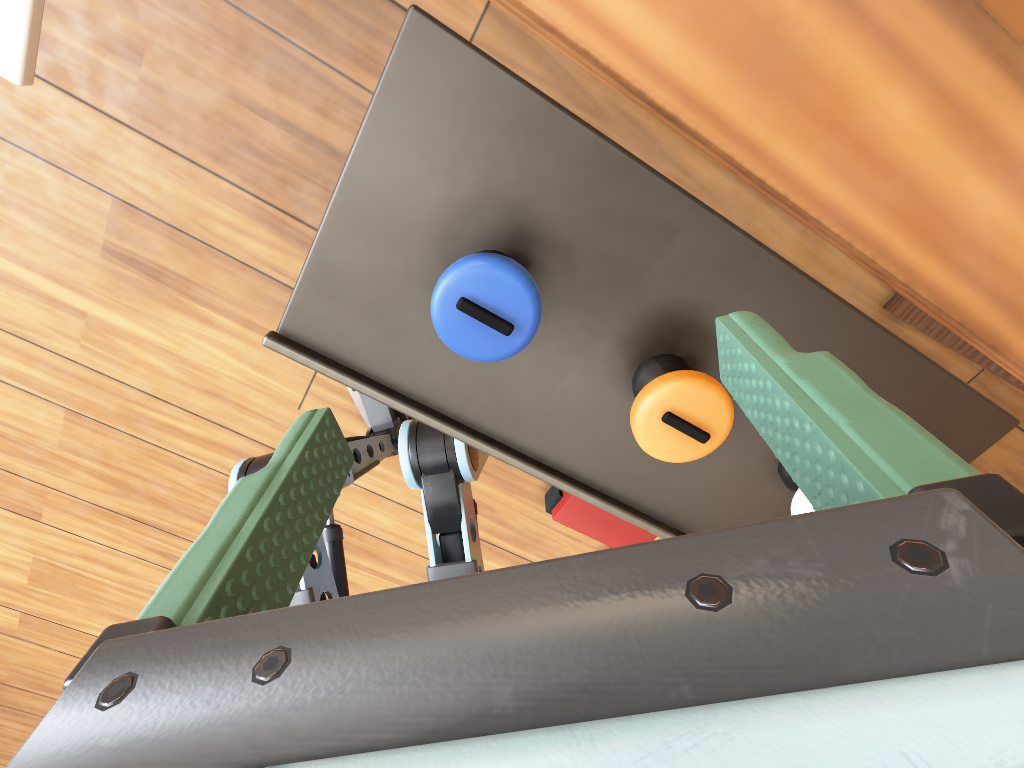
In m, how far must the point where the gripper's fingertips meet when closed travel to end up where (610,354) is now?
0.09

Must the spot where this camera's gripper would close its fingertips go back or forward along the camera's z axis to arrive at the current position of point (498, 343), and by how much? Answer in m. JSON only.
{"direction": "forward", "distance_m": 0.039}

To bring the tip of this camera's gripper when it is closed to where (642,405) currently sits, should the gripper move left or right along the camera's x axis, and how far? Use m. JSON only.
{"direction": "right", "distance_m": 0.048}

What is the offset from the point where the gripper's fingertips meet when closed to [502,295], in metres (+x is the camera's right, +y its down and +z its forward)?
(-0.006, -0.033, 0.031)

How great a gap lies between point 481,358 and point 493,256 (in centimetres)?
3.7

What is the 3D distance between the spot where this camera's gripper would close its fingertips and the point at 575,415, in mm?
102

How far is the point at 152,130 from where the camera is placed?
905mm

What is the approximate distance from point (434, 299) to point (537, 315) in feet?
0.12

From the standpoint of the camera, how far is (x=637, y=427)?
21.0cm

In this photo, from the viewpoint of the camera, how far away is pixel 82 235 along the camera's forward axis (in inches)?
38.98

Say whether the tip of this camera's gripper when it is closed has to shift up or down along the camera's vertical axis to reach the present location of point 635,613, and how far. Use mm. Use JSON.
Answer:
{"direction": "down", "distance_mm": 22}

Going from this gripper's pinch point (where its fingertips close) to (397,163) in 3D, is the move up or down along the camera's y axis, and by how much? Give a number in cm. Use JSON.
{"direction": "up", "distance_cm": 8.5}

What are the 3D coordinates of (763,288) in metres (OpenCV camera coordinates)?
(0.104, -0.040, 0.220)

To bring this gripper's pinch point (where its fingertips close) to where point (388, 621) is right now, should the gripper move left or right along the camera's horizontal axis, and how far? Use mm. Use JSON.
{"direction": "left", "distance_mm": 18}

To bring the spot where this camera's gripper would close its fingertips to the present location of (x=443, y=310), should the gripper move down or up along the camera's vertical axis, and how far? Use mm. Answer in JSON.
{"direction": "up", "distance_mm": 28}

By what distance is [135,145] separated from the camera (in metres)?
0.92

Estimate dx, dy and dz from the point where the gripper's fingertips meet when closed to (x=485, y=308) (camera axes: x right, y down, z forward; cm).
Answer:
(-1.2, -2.9, 3.3)

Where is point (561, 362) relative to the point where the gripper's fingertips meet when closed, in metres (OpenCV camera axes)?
(0.019, -0.012, 0.084)

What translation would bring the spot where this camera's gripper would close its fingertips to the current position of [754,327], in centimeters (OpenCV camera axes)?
(5.6, -1.6, -2.4)

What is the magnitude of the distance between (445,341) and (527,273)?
0.04 meters
